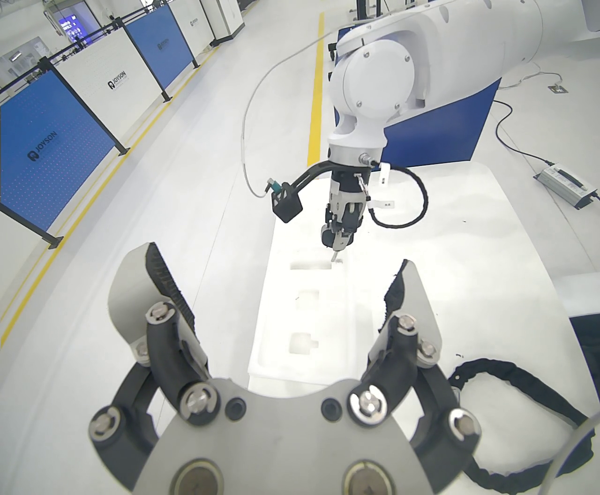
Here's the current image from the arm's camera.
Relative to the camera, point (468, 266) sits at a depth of 45.7 centimetres.
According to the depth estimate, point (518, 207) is 112.9 centimetres from the camera.
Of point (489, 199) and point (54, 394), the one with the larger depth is point (54, 394).
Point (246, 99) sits 277.1 centimetres from the camera.
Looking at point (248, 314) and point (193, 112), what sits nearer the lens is point (248, 314).
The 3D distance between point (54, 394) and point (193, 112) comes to 330.1 centimetres.
